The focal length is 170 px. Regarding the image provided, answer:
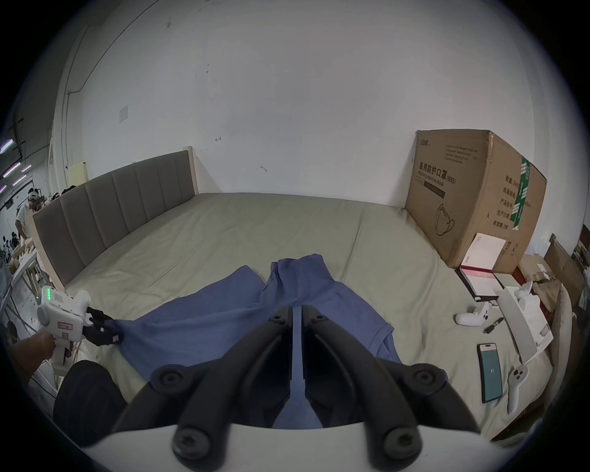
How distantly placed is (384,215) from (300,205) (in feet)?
1.49

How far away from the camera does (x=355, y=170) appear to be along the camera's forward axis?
0.95 meters

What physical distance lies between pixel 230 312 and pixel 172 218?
2.400 feet

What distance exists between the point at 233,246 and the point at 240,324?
0.31 metres

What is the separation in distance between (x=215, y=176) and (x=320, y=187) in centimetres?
75.4

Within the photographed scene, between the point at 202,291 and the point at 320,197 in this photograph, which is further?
the point at 320,197

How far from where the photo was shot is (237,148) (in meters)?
1.02

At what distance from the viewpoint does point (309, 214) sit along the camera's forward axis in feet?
2.68

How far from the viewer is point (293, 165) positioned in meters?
1.01

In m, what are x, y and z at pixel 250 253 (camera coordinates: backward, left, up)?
(-0.538, 0.140, -0.055)

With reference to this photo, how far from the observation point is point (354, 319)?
0.33 m

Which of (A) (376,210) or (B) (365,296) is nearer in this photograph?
(B) (365,296)

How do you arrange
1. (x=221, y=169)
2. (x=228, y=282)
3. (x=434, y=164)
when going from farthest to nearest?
(x=221, y=169) → (x=434, y=164) → (x=228, y=282)

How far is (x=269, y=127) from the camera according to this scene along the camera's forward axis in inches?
36.16

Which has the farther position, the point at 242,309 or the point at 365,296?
the point at 365,296

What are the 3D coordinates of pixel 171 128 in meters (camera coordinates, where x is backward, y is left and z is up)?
(-0.991, 0.983, 0.858)

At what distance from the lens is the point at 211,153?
3.472 feet

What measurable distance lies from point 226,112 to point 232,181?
48.8 cm

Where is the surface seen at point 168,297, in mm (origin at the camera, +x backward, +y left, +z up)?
(-360, 332, -161)

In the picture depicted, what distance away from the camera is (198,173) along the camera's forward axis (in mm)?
1151

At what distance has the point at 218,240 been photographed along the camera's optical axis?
60.8 centimetres

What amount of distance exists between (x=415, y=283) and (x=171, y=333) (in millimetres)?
632

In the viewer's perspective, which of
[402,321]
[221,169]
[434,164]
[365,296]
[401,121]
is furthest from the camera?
[221,169]
